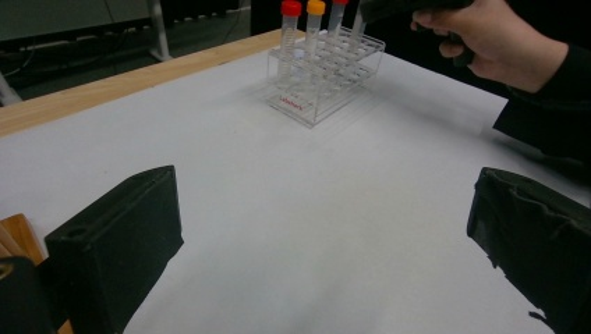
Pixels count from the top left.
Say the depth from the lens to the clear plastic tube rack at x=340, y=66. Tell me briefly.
Depth: 35.7 centimetres.
